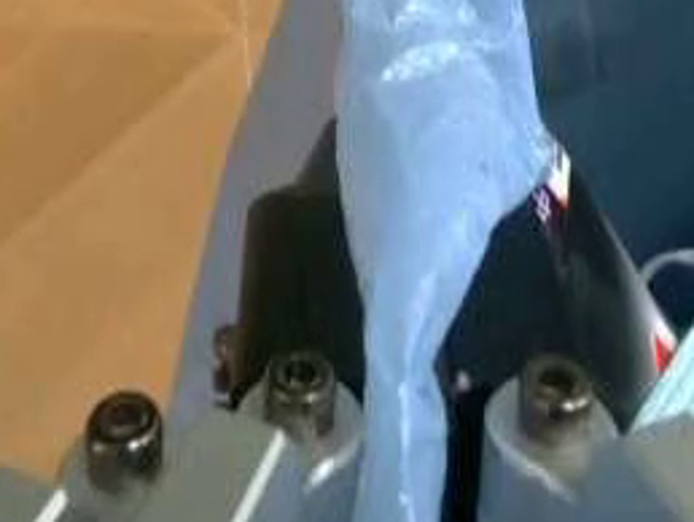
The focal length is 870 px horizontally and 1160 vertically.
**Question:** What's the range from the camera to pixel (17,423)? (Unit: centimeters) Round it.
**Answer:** 48 cm

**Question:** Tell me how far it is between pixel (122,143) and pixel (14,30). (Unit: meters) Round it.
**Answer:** 0.11 m

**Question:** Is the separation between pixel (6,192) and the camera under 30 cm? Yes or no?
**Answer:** no

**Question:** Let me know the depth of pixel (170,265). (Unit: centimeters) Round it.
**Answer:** 55 cm

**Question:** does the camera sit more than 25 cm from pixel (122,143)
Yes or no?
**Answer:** yes

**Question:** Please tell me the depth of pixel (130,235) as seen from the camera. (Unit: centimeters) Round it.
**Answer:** 55 cm

